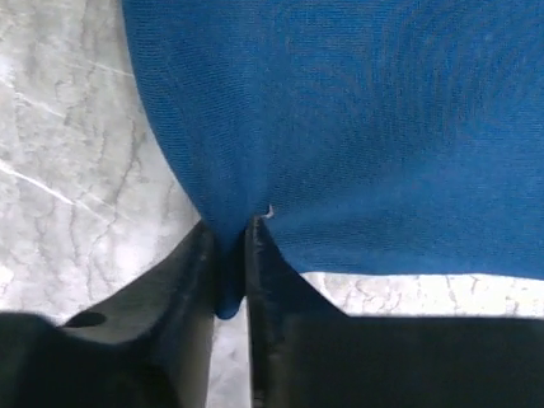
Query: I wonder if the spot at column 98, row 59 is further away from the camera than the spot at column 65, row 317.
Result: no
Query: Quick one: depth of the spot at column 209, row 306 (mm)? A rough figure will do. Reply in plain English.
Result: Measured from the camera, the spot at column 209, row 306 is 126 mm away.
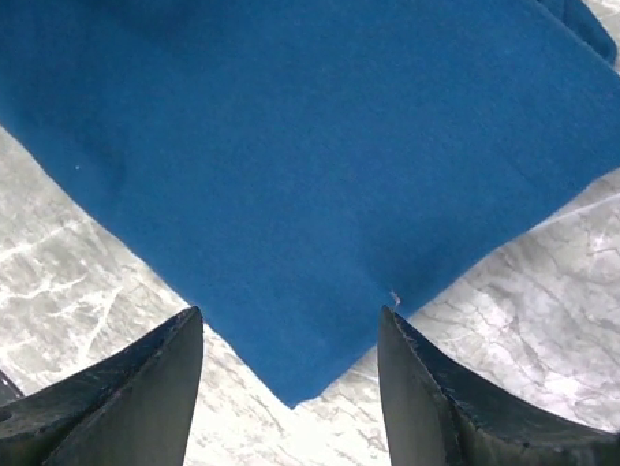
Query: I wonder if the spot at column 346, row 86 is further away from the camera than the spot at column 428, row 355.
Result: yes
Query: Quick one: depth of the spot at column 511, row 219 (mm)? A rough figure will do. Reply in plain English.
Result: Measured from the camera, the spot at column 511, row 219 is 172 mm away.
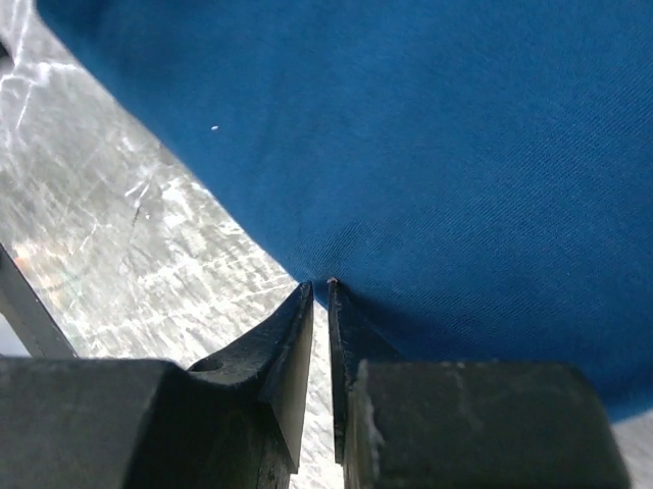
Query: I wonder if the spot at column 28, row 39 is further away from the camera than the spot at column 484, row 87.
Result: yes
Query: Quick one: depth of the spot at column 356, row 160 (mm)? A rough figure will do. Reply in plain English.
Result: Measured from the camera, the spot at column 356, row 160 is 124 mm away.
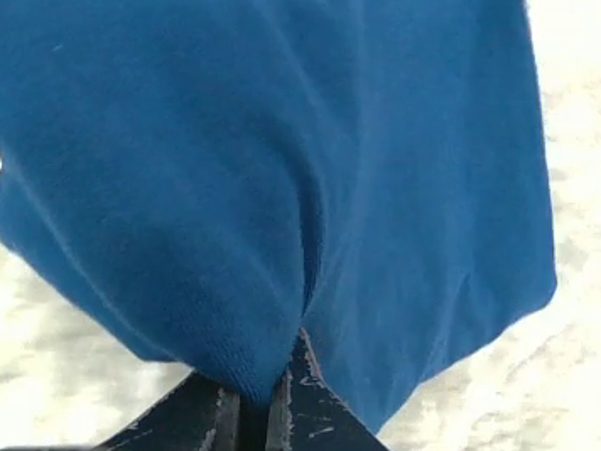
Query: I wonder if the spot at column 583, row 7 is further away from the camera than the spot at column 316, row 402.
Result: yes
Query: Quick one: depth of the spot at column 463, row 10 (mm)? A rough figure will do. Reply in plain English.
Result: Measured from the camera, the spot at column 463, row 10 is 267 mm away.
